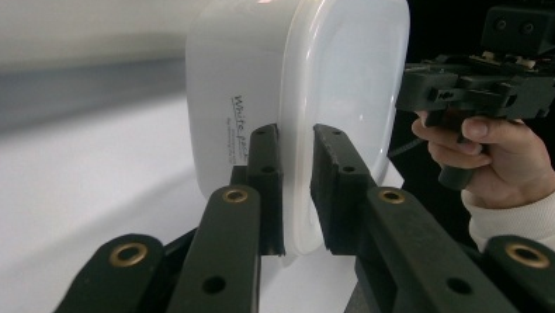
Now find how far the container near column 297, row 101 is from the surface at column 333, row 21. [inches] 1.5 in
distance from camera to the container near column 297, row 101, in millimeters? 111 mm
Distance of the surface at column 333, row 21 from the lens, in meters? 0.121 m
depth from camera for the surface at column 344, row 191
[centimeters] 8.2 cm
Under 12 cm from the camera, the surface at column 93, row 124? No
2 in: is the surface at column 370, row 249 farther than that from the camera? Yes
